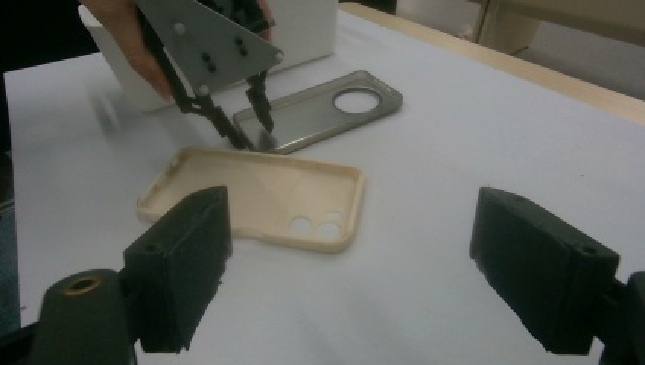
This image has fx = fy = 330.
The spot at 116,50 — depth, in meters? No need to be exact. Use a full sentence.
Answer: The spot at 116,50 appears at a camera distance of 0.30 m.
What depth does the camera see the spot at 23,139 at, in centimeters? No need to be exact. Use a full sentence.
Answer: The estimated depth of the spot at 23,139 from the camera is 33 cm.
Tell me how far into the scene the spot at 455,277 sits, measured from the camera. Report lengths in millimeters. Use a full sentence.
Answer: The estimated depth of the spot at 455,277 from the camera is 210 mm.
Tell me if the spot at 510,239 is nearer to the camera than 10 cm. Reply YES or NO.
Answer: YES.
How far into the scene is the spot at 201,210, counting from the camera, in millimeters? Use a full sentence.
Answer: From the lens, the spot at 201,210 is about 80 mm away.
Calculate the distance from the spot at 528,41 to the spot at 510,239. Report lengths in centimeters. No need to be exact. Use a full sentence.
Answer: The straight-line distance between the spot at 528,41 and the spot at 510,239 is 240 cm.
